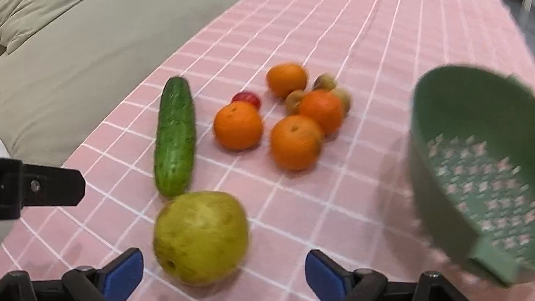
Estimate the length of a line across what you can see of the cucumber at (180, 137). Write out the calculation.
Real size ≈ 3.7 cm
Edges: (155, 136), (196, 139)
Size in the image = √((196 − 155)² + (139 − 136)²) = 41 px
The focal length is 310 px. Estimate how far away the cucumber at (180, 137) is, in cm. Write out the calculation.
Depth = focal length × real size / size in the image = 310 × 3.7 / 41 = 28.0 cm
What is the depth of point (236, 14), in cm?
47.3
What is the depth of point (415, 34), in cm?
37.6
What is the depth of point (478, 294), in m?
0.167
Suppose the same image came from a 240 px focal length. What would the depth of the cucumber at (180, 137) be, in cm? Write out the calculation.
Depth = focal length × real size / size in the image = 240 × 3.7 / 41 = 21.7 cm
